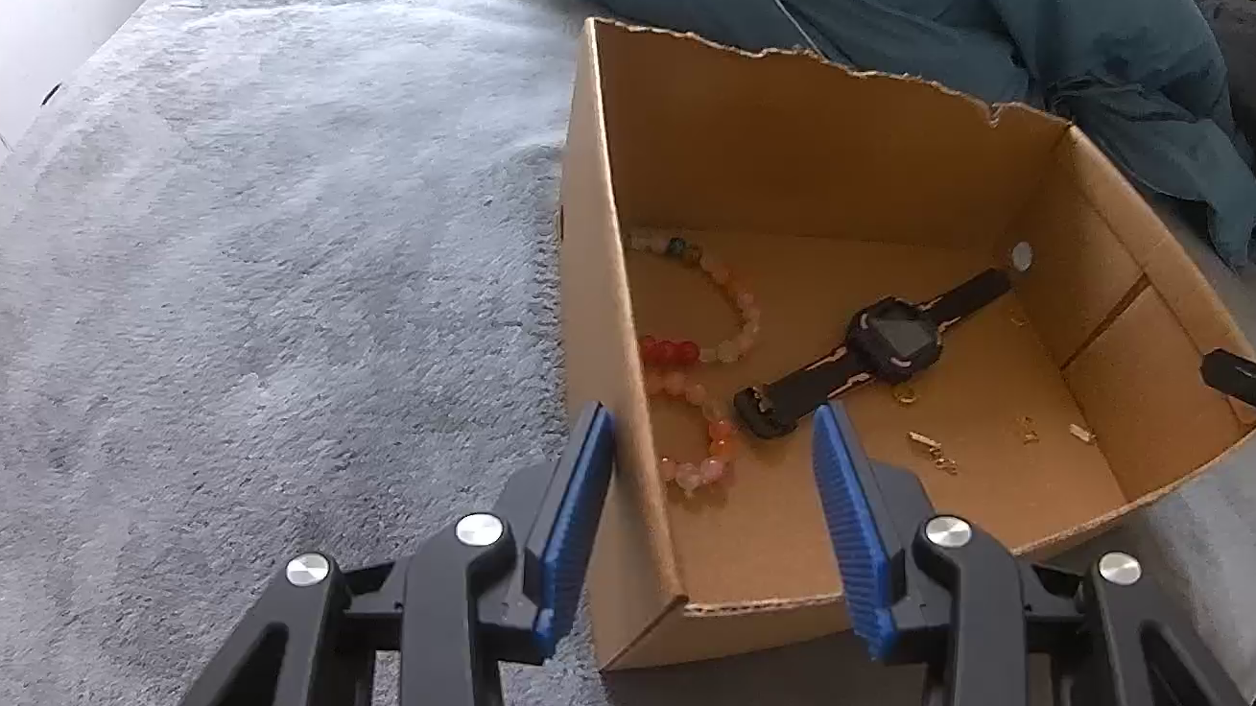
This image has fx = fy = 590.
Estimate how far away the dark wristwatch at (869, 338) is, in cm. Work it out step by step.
Real size ≈ 3.9 cm
Opposite edges: (858, 312), (889, 383)
Apparent size = √((889 - 858)² + (383 - 312)²) = 77 px
Depth = focal length · real size / apparent size = 590 · 3.9 / 77 = 29.9 cm
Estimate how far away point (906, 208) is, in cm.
33.5
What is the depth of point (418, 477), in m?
0.17
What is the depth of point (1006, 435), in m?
0.28
